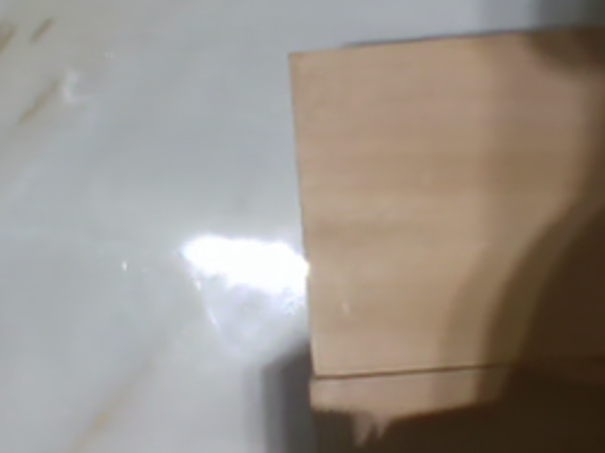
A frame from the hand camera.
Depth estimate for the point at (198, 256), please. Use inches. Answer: 9.7
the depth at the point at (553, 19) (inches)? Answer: 9.3
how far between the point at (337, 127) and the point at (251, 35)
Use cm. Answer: 6.7
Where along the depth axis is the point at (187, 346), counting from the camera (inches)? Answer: 9.7
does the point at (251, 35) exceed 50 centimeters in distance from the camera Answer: No
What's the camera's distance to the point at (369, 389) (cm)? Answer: 18.5
